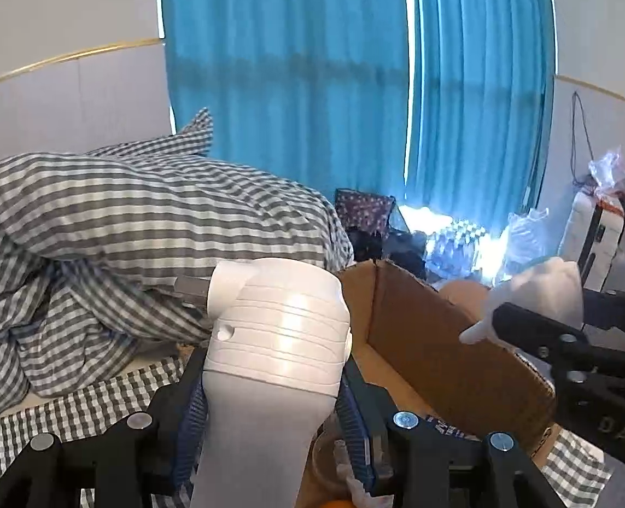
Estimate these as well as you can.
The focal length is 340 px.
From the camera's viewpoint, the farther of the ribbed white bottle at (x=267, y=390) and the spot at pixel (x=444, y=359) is the spot at pixel (x=444, y=359).
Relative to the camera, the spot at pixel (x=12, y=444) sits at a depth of 27.7 centimeters.
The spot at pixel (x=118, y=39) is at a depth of 89.4 centimeters.
